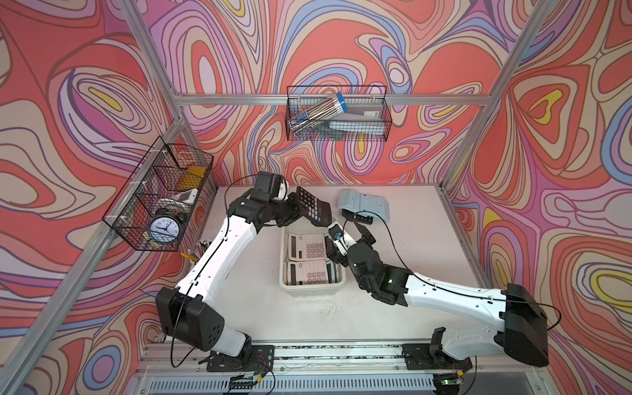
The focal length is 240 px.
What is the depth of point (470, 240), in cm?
106.9
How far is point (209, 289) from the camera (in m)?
0.426
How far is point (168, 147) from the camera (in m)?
0.834
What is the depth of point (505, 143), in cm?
86.0
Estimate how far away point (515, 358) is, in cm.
45.9
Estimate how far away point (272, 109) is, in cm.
96.8
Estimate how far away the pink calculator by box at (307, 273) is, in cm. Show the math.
Endpoints: (307, 260), (307, 286)
Actual size ≈ 9.4 cm
Size in the image = 286 - 260 = 26 px
Depth = focal length · actual size / size in the image = 240 · 9.4 / 26 = 86.8 cm
